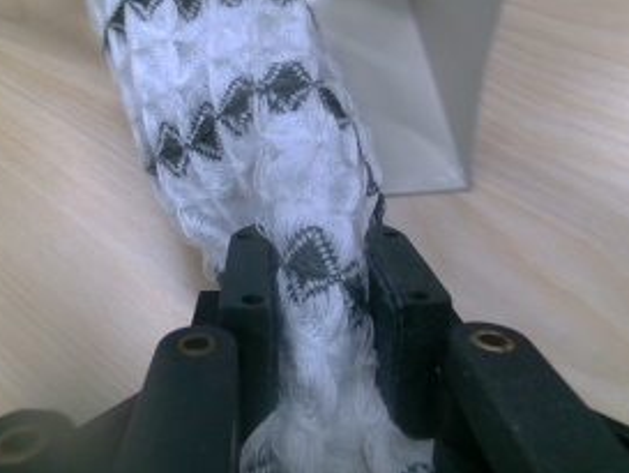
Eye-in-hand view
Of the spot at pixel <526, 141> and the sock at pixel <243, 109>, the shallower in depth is the sock at pixel <243, 109>.
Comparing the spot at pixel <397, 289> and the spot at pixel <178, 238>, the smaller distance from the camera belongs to the spot at pixel <397, 289>.
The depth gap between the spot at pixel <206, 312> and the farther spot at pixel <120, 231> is 6 centimetres.
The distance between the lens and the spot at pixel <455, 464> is 7 centimetres.
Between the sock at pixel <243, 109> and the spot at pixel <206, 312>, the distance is 4 centimetres.
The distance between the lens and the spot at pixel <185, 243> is 14 centimetres.
